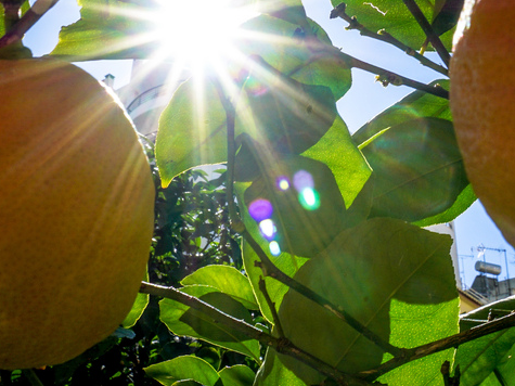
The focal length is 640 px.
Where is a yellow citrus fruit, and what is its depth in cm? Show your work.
Position in the image: (14, 211)
Edge pixels: (2, 61), (25, 367)
Span in the image = sqrt((25 - 2)^2 + (367 - 61)^2) = 307 px
Actual span: about 8.4 cm
Distance = focal length * actual span / span in the image = 640 * 8.4 / 307 = 17.5 cm
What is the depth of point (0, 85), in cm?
18.3
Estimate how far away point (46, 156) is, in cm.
17.6
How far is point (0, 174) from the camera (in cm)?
17.1
